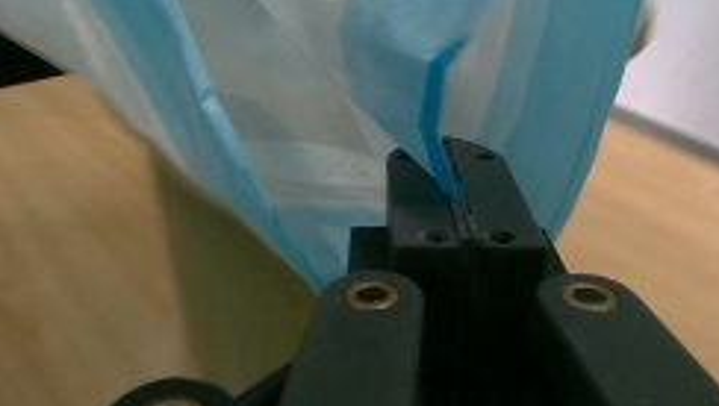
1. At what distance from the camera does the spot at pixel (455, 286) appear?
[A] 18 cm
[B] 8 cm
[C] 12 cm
B
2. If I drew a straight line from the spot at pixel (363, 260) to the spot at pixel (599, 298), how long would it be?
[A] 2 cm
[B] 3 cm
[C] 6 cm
B
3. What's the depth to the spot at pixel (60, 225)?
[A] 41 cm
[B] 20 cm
A
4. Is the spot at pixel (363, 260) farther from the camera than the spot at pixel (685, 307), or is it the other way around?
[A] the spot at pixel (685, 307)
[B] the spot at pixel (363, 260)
A
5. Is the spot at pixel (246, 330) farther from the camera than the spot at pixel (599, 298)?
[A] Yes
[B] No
A
